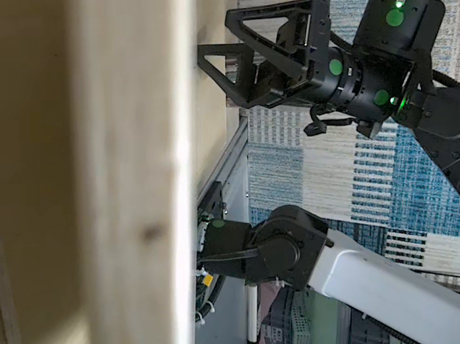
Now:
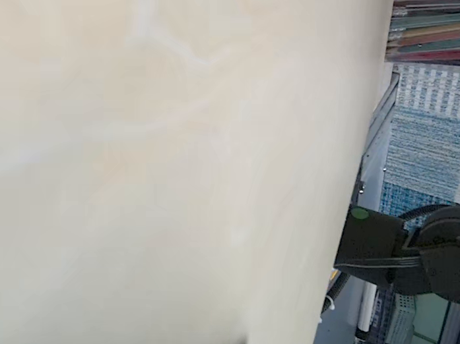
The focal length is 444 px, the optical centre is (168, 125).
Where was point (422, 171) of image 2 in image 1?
[276, 193]
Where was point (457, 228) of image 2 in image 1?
[288, 224]
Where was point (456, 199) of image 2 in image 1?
[303, 212]
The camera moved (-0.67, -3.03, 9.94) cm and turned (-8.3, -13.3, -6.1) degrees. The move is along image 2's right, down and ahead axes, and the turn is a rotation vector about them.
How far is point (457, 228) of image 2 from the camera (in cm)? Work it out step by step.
Same point in image 1: (288, 224)
Lens distortion: small, but non-square pixels can throw off triangulation
Estimated depth ≈ 35.2 cm
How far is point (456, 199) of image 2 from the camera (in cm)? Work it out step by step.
Same point in image 1: (303, 212)
Lens distortion: small, but non-square pixels can throw off triangulation
Estimated depth ≈ 65.8 cm
